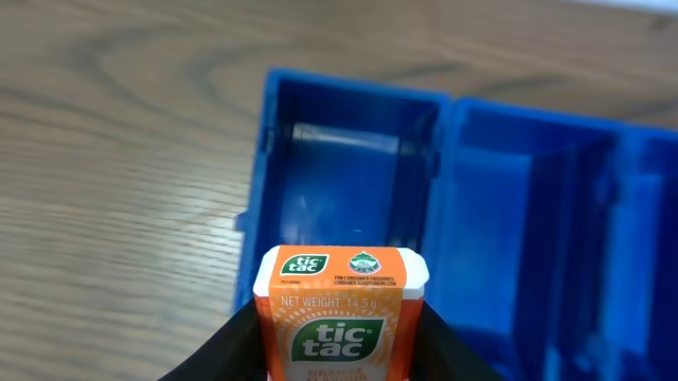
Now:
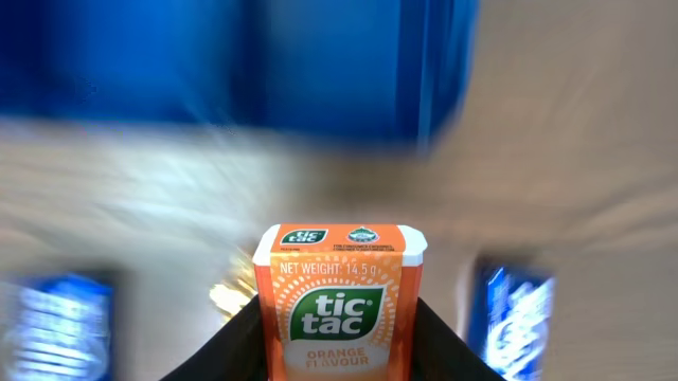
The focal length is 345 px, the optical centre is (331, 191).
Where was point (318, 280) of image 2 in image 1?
moved
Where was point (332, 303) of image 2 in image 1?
moved
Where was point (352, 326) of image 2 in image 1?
moved
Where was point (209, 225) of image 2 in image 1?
out of view
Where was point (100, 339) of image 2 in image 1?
out of view
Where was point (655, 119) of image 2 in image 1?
out of view
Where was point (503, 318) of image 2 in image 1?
out of view
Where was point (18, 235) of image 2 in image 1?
out of view
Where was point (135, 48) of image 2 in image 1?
[462, 303]
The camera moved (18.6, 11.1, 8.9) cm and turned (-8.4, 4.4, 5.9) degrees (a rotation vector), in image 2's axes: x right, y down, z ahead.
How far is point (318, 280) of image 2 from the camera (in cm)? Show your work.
Same point in image 1: it moved, so can't triangulate
Depth by eye ≈ 7.4 cm
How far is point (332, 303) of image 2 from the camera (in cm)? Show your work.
Same point in image 1: it moved, so can't triangulate
Depth by eye ≈ 7.6 cm
